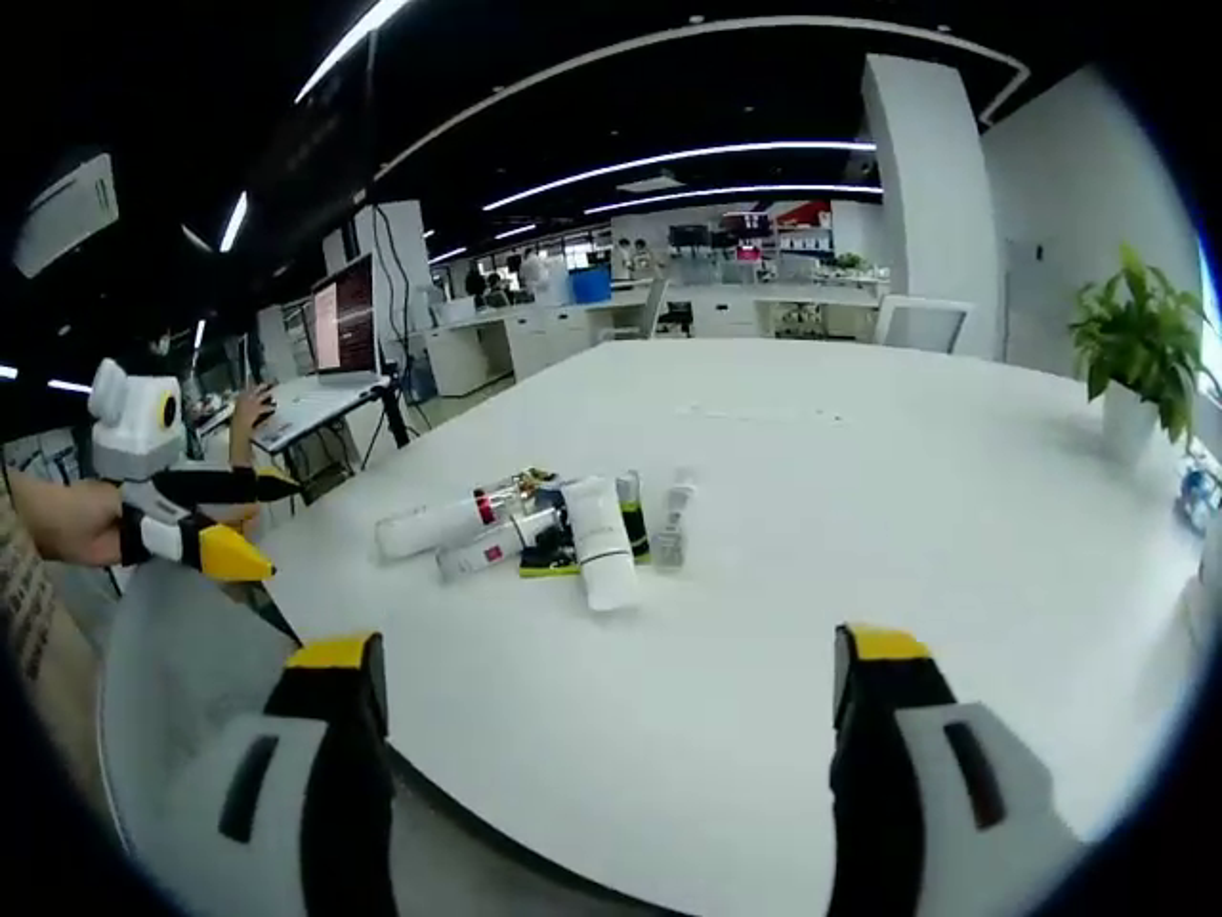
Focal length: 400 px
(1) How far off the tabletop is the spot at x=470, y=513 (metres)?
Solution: 0.027 m
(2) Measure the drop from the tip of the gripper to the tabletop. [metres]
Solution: 0.123 m
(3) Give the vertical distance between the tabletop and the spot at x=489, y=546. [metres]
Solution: 0.023 m
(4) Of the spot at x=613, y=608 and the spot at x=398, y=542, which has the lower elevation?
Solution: the spot at x=613, y=608
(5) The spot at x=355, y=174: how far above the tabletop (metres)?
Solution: 0.480 m
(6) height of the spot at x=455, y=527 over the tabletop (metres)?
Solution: 0.017 m
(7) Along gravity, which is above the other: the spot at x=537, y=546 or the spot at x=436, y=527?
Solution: the spot at x=436, y=527
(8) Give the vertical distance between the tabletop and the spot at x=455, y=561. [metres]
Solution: 0.021 m
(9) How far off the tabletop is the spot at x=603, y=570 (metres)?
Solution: 0.028 m
